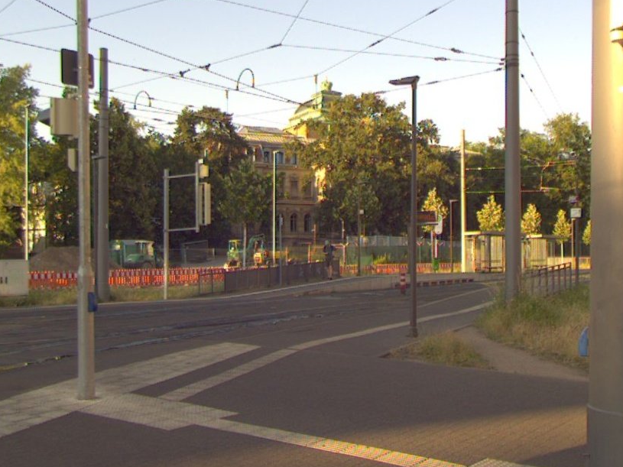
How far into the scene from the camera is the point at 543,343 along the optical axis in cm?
1227

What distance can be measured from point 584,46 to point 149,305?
664 inches

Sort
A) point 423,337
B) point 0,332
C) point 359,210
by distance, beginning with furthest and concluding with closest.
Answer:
1. point 359,210
2. point 0,332
3. point 423,337

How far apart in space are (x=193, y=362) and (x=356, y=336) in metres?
3.63

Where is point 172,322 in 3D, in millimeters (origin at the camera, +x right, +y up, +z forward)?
(-2862, -1752, 15309)

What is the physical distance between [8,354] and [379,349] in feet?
17.3

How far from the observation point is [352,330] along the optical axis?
13173 mm

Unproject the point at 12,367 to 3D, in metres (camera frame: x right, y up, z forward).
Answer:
(-3.69, -1.58, 9.14)

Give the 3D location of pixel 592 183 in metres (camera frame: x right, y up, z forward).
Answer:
(1.60, 0.27, 4.36)

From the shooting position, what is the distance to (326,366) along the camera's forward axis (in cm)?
933

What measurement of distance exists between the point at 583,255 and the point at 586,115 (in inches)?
31.4

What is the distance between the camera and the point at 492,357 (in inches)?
422

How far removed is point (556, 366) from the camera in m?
10.1

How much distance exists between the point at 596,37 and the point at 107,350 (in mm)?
8164

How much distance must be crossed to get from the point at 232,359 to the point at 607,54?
650cm

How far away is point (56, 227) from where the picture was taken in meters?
75.2

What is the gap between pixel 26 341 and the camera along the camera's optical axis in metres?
12.2

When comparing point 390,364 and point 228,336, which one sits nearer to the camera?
point 390,364

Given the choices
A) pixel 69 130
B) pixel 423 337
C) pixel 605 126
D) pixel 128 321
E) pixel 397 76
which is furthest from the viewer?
pixel 128 321

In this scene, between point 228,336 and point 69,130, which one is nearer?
point 69,130

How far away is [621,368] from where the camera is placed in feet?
13.8

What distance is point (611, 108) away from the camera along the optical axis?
14.2ft

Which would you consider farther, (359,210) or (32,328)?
(359,210)
